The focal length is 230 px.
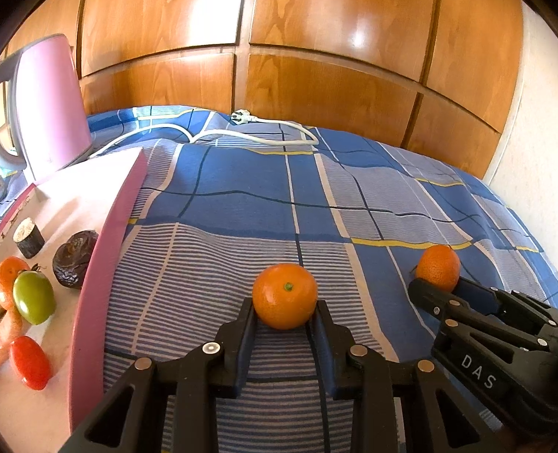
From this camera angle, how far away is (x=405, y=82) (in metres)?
0.363

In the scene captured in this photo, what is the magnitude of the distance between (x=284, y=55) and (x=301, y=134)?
0.173 metres

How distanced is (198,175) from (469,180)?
577mm

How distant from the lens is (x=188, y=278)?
0.130 metres

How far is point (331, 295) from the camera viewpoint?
13.4 cm

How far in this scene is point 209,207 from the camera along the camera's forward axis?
188 mm

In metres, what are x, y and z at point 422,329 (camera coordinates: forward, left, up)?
(0.115, -0.094, -0.065)

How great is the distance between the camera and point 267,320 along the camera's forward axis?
0.099 m

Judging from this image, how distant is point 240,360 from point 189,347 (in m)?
0.039

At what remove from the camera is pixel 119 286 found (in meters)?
0.114

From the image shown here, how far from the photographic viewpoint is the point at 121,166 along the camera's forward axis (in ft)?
0.661

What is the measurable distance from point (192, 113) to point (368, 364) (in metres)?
0.444

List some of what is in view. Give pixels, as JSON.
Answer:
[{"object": "dark dried fruit", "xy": [74, 258]}, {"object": "small dark cylinder", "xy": [29, 238]}, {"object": "red tomato", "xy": [29, 362]}, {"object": "orange fruit", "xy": [4, 277]}, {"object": "green tomato", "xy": [33, 297]}, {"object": "pink kettle", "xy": [45, 107]}]

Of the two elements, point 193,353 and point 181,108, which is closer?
point 193,353

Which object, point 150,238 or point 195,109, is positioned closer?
point 150,238

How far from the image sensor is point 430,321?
0.394 feet

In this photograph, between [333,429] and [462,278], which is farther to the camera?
[462,278]

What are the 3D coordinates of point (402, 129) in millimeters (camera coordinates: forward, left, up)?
(437, -282, 232)
